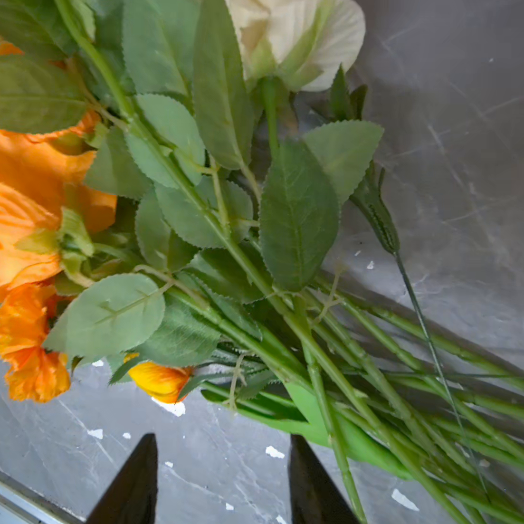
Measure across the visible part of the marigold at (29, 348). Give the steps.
Physical span: about 5.6 cm
Opposite edges: (21, 285), (36, 401)
Span in pixels = sqrt((36 - 21)^2 + (401 - 285)^2) = 117 px
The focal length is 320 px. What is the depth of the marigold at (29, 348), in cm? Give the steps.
Depth = focal length * physical span / span in pixels = 320 * 5.6 / 117 = 15.3 cm
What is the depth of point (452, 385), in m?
0.179
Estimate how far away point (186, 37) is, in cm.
13.4
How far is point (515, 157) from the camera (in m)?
0.160
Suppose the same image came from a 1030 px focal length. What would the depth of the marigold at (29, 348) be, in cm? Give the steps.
Depth = focal length * physical span / span in pixels = 1030 * 5.6 / 117 = 49.3 cm
